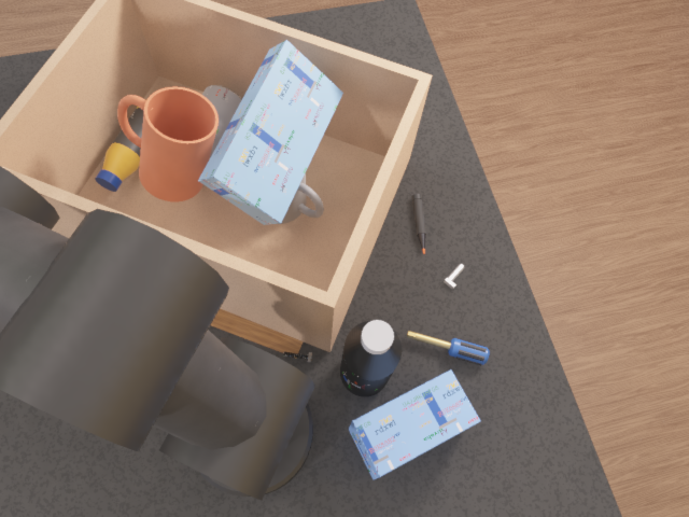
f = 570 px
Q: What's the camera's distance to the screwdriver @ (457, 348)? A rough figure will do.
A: 67 cm
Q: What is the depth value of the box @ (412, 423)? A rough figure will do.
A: 59 cm
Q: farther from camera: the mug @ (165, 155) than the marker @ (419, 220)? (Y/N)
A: N
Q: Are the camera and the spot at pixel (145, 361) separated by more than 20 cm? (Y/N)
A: Y
